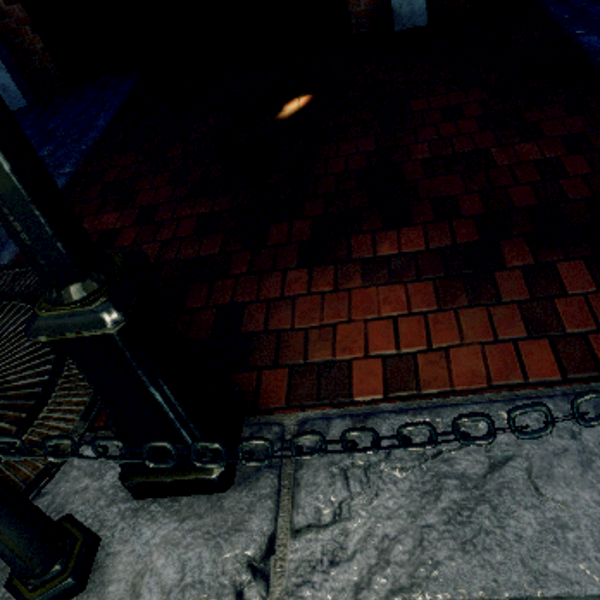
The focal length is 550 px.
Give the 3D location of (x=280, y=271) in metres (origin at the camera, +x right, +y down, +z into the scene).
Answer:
(-0.09, -0.16, 2.77)

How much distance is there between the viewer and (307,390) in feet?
7.40

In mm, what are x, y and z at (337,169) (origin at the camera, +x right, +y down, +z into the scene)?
(230, -805, 3280)

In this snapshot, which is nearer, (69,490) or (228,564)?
(228,564)

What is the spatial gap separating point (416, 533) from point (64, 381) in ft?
5.40

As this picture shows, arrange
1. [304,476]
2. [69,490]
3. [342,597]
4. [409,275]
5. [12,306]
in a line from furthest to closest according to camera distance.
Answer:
[12,306] > [409,275] > [69,490] > [304,476] > [342,597]

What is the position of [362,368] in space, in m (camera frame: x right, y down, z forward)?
(0.25, 0.26, 2.25)

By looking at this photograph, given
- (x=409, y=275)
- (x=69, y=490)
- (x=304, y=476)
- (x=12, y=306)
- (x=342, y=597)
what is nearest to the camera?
(x=342, y=597)

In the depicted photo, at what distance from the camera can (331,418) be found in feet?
6.94

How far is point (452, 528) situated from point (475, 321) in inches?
32.3

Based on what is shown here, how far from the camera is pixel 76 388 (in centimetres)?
253

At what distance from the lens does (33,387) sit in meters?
2.60

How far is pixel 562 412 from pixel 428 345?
1.79ft

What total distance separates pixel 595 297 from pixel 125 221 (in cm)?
265

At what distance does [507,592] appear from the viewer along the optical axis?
5.30ft

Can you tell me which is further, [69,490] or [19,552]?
[69,490]

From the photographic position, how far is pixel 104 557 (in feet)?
6.53

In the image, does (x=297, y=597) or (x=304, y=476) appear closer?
(x=297, y=597)

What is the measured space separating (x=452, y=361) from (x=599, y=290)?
69cm

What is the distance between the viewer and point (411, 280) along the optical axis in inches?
99.2

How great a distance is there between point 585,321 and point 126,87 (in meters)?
4.61

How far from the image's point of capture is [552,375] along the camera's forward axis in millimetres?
2023

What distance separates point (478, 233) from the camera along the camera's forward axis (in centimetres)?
261
